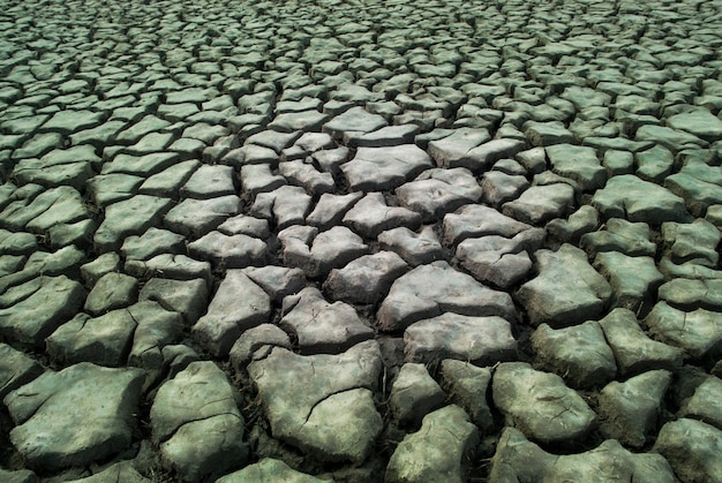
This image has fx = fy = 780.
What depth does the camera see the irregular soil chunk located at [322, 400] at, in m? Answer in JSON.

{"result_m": 1.389}

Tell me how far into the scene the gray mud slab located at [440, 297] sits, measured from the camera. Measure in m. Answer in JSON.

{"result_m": 1.603}

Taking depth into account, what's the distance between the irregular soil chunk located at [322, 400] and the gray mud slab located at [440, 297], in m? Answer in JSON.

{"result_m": 0.357}

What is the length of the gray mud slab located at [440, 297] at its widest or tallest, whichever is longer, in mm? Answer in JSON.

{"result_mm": 262}

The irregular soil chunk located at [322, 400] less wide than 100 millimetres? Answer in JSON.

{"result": false}

